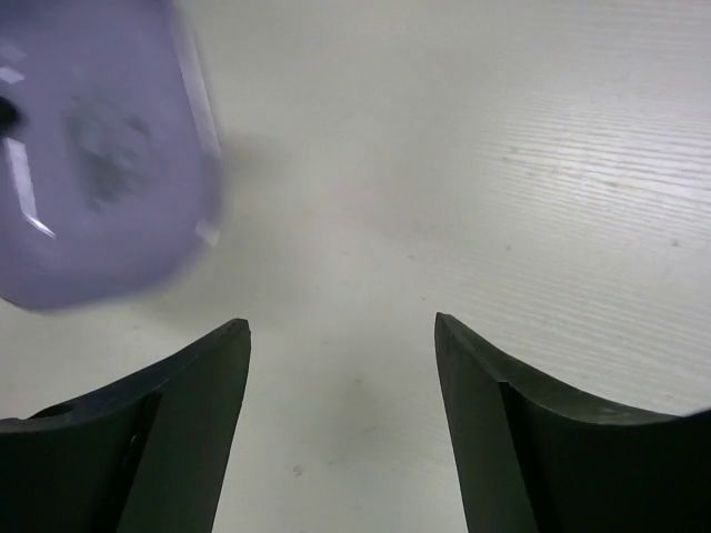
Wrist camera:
Looking at this photo, what's the depth of the surface at (x=608, y=366)? Roughly is fine. Write numbers in words.
twenty-five centimetres
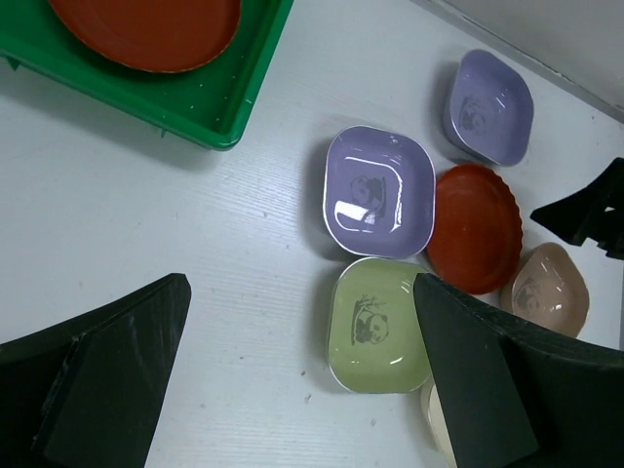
Looking at this photo, what's the depth of the surface at (x=341, y=285)? Roughly is fine. Write numbers in words.
forty-three centimetres
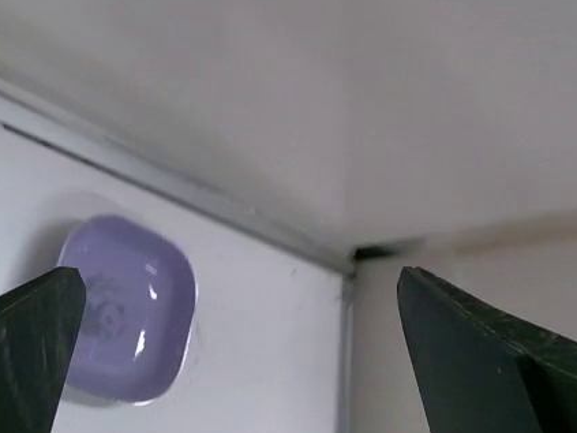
Looking at this photo, what's the depth of the surface at (x=311, y=187)? Roughly is fine. Write numbers in words.
fifty-seven centimetres
